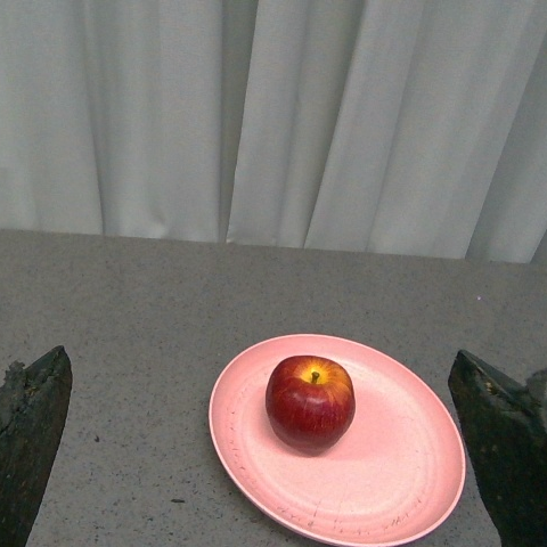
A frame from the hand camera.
**From the camera's view, to which side is the apple displaced from the gripper, left or right?
1. right 2. left**
1

**Should someone push the apple rightward, as the camera sees it, to bring it within the gripper's reach?
1. yes 2. no**
2

